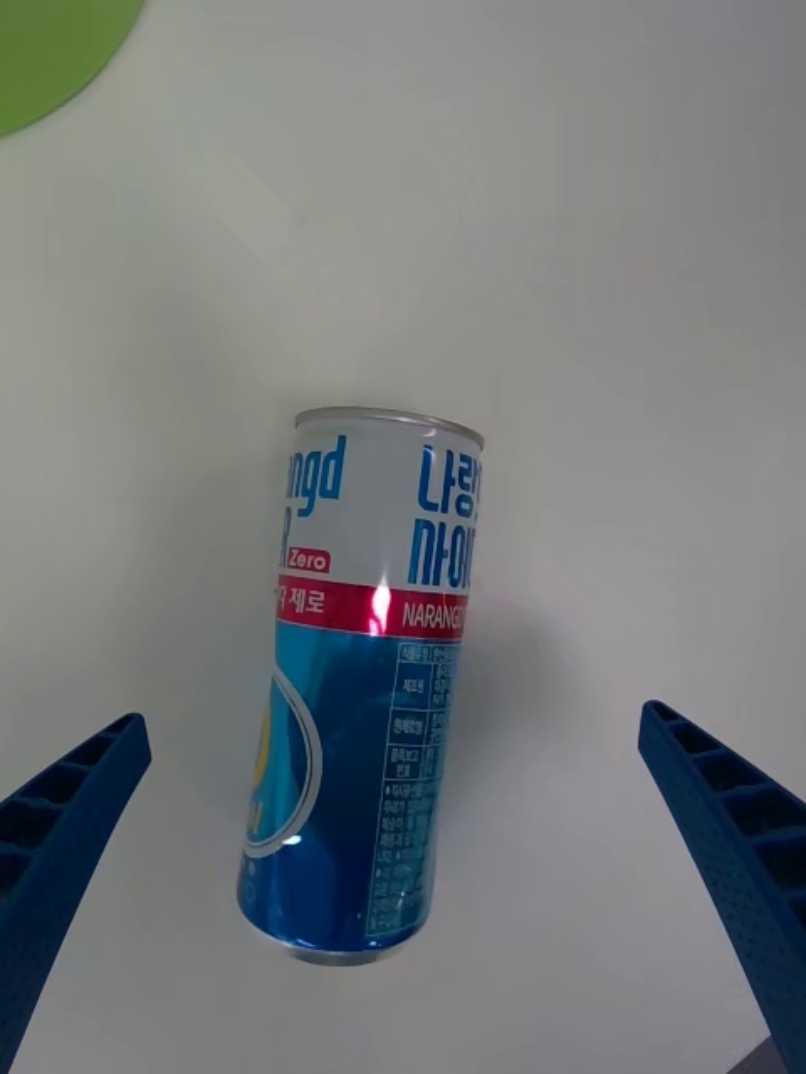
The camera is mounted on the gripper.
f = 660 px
the can width estimate (centimetres)	4.4
the can z distance from camera (centimetres)	15.6
length estimate for the can (centimetres)	13.2
